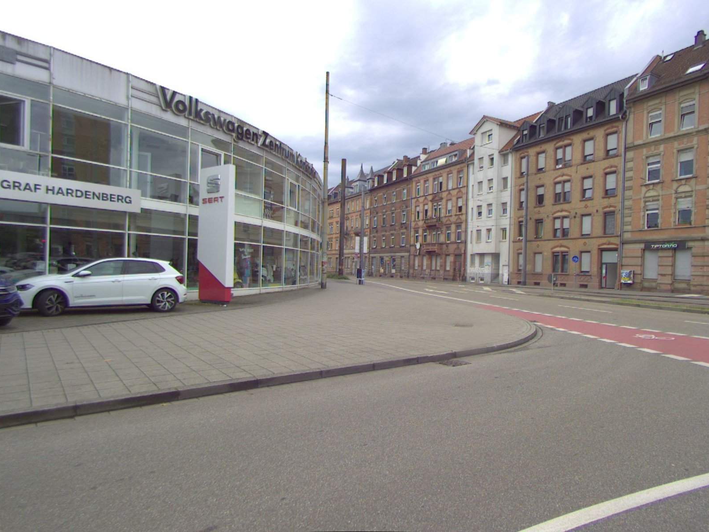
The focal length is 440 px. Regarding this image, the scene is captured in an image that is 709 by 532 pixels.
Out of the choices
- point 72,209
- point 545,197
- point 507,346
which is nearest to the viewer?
point 507,346

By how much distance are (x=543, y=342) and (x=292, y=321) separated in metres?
5.81

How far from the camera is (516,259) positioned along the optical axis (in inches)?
1849

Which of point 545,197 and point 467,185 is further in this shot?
point 467,185

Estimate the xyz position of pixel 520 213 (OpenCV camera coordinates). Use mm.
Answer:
(17719, -5355, 46420)

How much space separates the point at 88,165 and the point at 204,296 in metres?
6.86

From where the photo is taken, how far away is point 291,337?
854 centimetres

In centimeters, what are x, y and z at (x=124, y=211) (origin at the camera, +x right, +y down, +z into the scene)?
(-778, -176, 1493)

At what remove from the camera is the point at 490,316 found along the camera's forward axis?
13495mm

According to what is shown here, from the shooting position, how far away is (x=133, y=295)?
11.7 meters

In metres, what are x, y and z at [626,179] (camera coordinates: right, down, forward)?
(22.81, -6.97, 36.15)

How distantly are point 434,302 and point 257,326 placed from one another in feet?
32.1

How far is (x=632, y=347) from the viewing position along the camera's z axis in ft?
29.0

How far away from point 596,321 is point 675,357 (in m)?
5.72

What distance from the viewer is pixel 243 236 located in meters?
21.0

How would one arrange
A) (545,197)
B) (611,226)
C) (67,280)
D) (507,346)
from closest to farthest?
(507,346) → (67,280) → (611,226) → (545,197)

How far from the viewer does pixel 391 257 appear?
7121cm

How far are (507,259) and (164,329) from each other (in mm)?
44242

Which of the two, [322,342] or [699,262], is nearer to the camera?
[322,342]

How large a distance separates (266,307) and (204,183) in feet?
16.9

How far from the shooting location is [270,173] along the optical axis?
24.3 meters

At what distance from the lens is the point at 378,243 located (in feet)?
242

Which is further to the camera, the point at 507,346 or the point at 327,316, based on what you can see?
the point at 327,316
